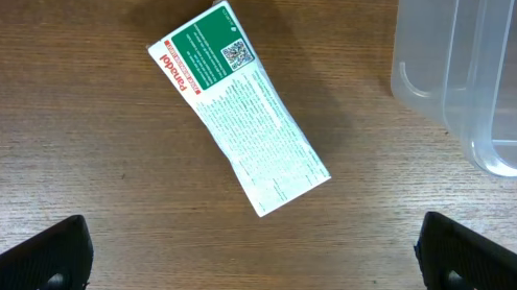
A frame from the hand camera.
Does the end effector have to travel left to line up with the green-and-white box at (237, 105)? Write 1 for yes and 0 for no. 1
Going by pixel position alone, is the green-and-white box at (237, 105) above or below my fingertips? Above.
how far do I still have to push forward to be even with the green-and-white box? Approximately 10.3 cm.
